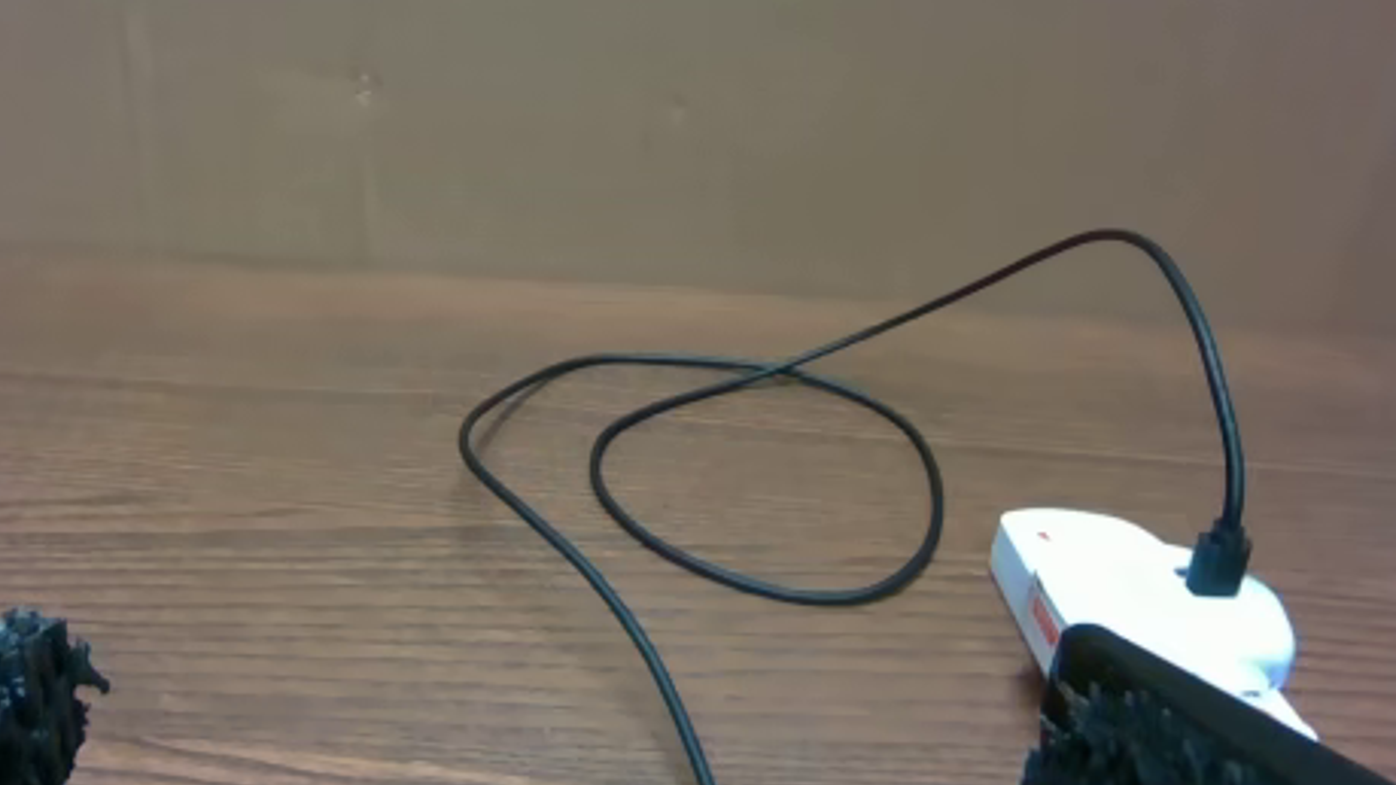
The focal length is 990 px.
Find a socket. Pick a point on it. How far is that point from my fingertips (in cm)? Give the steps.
Where the fingertips would meet: at (567, 671), depth: about 9.5 cm
Socket: at (1126, 588), depth: about 30.3 cm
Ahead = object depth - fingertip depth = 30.3 - 9.5 = 20.8 cm
Right of the fingertips: about 17.3 cm
Down from the fingertips: about 5.2 cm
Straight-line distance = sqrt(ahead^2 + right^2 + down^2) = sqrt(20.8^2 + 17.3^2 + 5.2^2) = 27.5 cm
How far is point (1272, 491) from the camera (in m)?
0.445
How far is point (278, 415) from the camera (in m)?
0.478
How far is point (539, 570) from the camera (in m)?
0.382
